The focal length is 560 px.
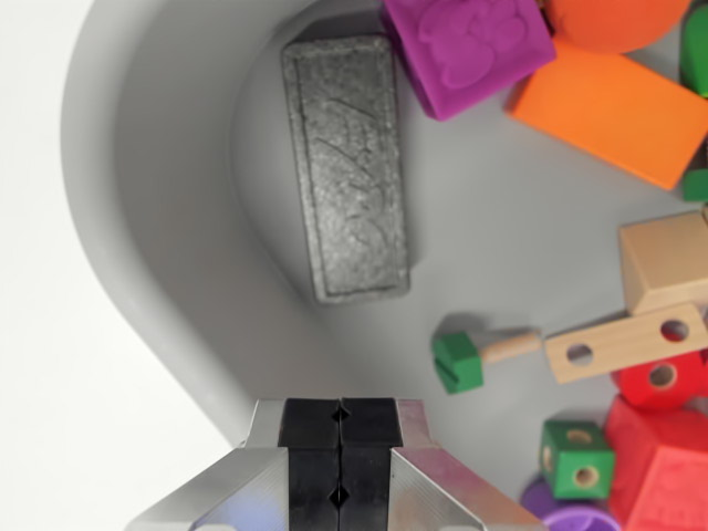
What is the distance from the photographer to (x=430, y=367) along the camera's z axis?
332 mm

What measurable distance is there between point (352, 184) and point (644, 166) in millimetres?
145

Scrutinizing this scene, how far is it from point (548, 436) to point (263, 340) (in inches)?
7.50

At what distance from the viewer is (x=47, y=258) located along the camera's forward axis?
0.318 m

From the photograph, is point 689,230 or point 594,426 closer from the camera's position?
point 689,230

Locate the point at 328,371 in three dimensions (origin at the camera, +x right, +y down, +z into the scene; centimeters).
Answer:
(-1.7, 5.4, 29.2)

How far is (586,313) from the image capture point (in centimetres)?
32.3

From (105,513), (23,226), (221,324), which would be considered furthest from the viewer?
(105,513)

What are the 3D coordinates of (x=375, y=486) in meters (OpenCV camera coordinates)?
(0.003, 0.041, 0.104)

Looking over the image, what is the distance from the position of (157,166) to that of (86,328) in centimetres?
16.2

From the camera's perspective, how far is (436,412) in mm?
341

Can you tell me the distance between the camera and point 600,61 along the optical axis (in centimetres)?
26.3

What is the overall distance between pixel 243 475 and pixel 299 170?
0.198 metres

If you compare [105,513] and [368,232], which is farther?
[105,513]

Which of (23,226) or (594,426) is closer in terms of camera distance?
(23,226)

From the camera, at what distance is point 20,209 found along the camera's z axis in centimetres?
31.0

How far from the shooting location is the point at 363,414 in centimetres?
11.2

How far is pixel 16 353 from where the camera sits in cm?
33.6

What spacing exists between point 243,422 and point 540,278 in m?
0.187

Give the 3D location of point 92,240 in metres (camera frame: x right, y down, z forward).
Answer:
(-0.090, -0.009, 0.190)

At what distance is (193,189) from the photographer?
24.1 centimetres

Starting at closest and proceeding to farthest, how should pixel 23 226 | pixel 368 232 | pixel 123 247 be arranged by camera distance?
pixel 123 247
pixel 368 232
pixel 23 226

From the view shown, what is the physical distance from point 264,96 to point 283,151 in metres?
0.027
